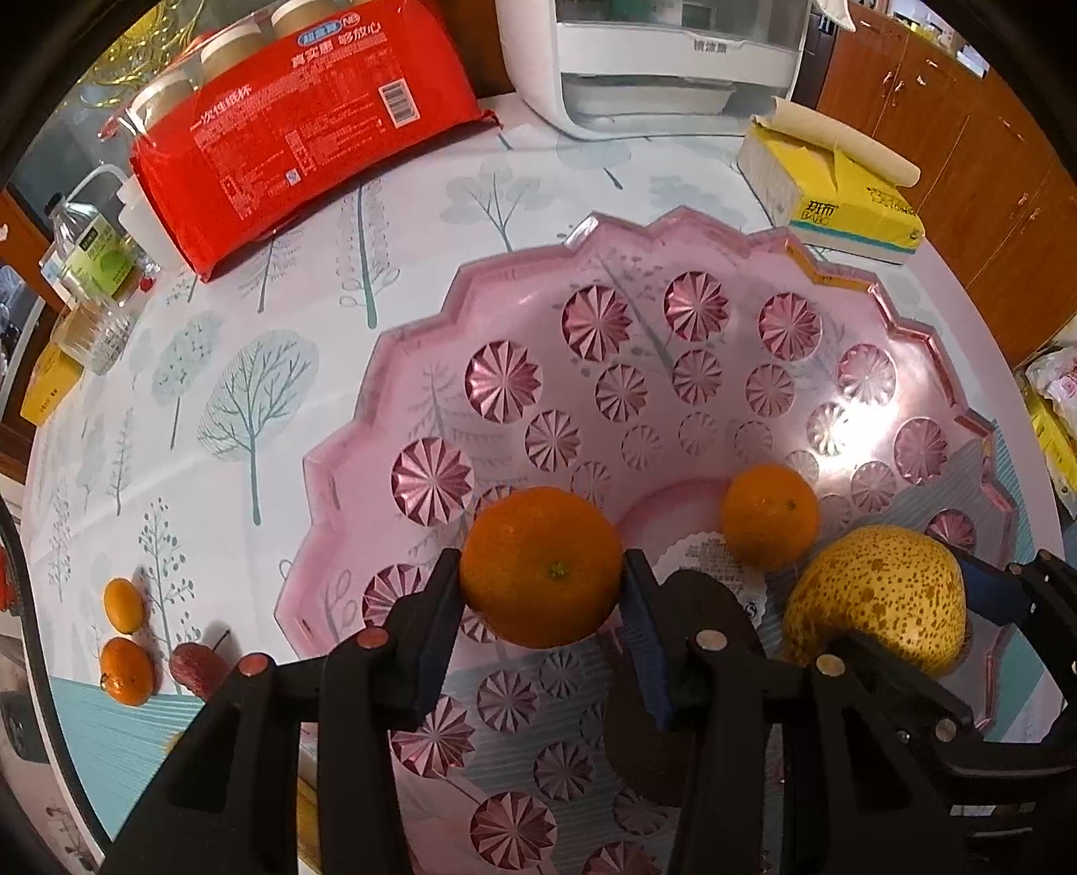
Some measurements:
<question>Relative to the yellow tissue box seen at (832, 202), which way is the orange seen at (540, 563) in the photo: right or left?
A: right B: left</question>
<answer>B</answer>
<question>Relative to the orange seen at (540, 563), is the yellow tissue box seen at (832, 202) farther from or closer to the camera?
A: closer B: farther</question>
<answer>B</answer>
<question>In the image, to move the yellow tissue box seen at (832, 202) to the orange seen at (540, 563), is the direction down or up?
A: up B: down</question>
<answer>B</answer>
